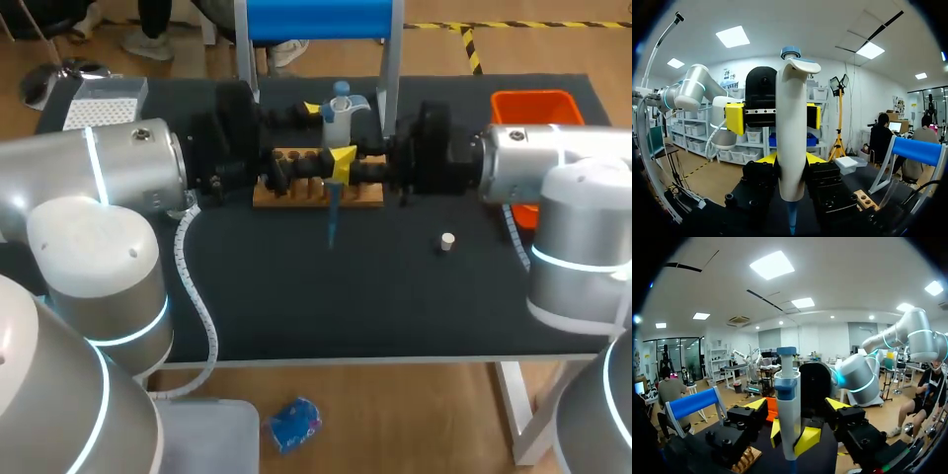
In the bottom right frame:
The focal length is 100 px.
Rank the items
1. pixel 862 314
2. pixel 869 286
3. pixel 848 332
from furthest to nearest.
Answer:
pixel 848 332 → pixel 862 314 → pixel 869 286

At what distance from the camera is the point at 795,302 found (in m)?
2.768

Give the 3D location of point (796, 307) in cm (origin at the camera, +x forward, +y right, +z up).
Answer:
(311.1, 4.6, 173.5)

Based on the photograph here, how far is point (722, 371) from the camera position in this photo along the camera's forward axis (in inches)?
119.69

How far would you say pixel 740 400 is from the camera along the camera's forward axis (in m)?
2.313

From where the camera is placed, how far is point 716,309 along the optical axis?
2.235m

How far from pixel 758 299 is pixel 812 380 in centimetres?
294.7

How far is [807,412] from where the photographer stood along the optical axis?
170mm

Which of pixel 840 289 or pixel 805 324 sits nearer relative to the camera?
pixel 840 289

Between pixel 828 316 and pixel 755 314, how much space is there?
2.880m

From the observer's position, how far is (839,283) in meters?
1.721

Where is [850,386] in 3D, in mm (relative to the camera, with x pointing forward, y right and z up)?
(296, 177, -84)

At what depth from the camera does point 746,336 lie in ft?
18.291

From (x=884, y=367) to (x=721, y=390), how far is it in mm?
4790

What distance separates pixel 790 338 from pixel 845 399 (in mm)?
4375

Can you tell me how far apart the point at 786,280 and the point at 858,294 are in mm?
1913

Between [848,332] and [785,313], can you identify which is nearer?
[785,313]

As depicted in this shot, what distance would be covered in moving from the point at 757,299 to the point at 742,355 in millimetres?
1614

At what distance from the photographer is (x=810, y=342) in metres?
5.120

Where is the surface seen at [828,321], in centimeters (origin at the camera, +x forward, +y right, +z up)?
(471.4, 164.1, 190.7)

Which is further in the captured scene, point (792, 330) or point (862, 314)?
point (792, 330)

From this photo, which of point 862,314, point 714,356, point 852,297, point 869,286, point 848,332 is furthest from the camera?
point 848,332

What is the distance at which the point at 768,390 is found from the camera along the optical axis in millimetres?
2810
